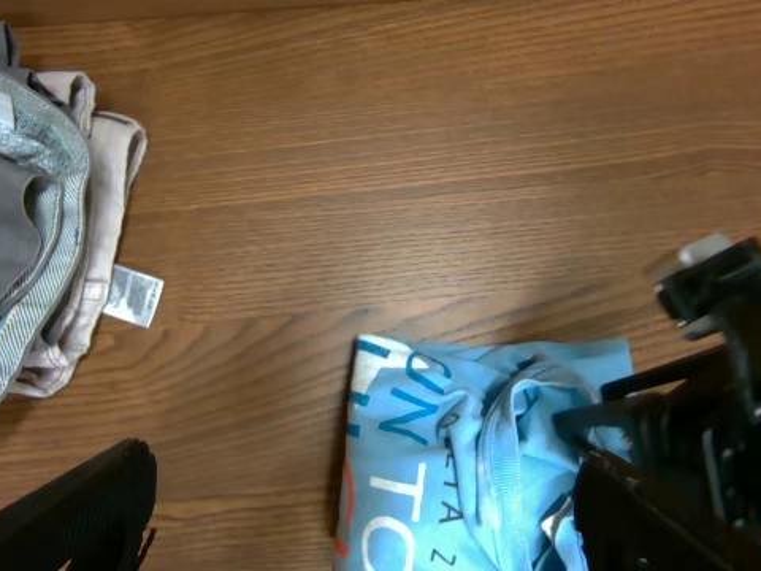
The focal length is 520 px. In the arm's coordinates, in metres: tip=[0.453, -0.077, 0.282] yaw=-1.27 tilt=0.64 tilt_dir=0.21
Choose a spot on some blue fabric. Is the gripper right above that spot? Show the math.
Blue fabric: at (460, 467)
Where the gripper would land: (340, 402)
Error right in the picture ≈ 0.071 m
Error up in the picture ≈ -0.035 m
Picture right, in the arm's axes = (cos(yaw), sin(yaw)) = (cos(-1.27), sin(-1.27)) = (0.296, -0.955)
Picture up, in the arm's axes = (-sin(yaw), cos(yaw)) = (0.955, 0.296)
Move = error right × picture right + error up × picture up = 0.071 × (0.296, -0.955) + (-0.035) × (0.955, 0.296) = (-0.012, -0.078) m
Goal = tip + move = (0.453, -0.077) + (-0.012, -0.078) = (0.441, -0.155) m
Length of the move = √((-0.012)² + (-0.078)²) = 0.079 m
Lined up (within 0.02 m)? 0.079 ≥ 0.02, so no
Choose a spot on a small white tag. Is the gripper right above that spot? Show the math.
Small white tag: at (137, 287)
Where the gripper would land: (340, 402)
Error right in the picture ≈ -0.151 m
Error up in the picture ≈ 0.080 m
Picture right, in the arm's axes = (cos(yaw), sin(yaw)) = (cos(-1.27), sin(-1.27)) = (0.296, -0.955)
Picture up, in the arm's axes = (-sin(yaw), cos(yaw)) = (0.955, 0.296)
Move = error right × picture right + error up × picture up = -0.151 × (0.296, -0.955) + 0.080 × (0.955, 0.296) = (0.032, 0.168) m
Goal = tip + move = (0.453, -0.077) + (0.032, 0.168) = (0.485, 0.091) m
Length of the move = √(0.032² + 0.168²) = 0.171 m
Lined up (within 0.02 m)? 0.171 ≥ 0.02, so no
